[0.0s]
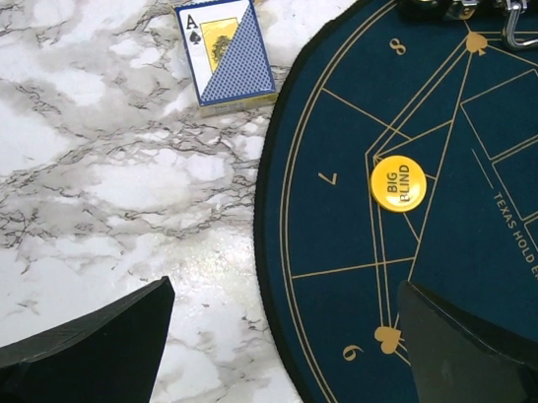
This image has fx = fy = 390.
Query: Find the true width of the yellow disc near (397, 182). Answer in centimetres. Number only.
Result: 5.0
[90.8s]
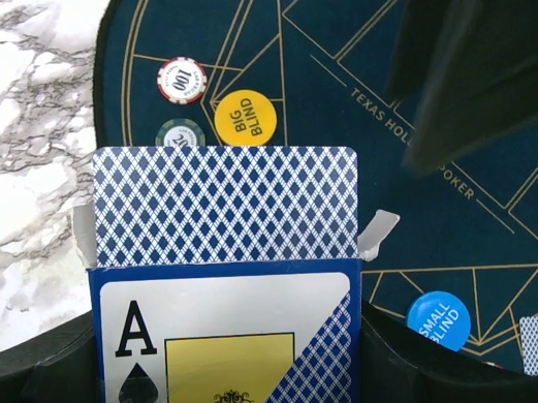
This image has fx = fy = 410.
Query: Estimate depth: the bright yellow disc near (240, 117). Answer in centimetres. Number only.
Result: 32.9
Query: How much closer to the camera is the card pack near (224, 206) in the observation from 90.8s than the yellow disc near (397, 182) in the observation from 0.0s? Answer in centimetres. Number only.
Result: 24.1
